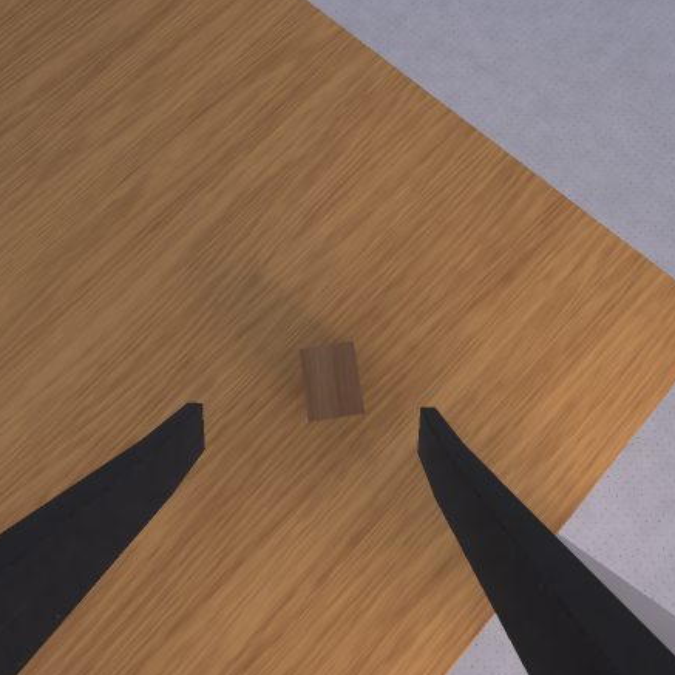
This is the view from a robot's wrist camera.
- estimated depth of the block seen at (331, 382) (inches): 9.9
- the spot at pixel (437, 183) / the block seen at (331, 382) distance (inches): 8.6
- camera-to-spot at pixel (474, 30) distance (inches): 46.8
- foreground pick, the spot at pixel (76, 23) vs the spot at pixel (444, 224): spot at pixel (444, 224)
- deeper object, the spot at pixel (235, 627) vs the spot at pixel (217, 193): spot at pixel (217, 193)
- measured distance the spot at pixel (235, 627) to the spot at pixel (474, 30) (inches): 66.6
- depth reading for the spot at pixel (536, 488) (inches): 11.3
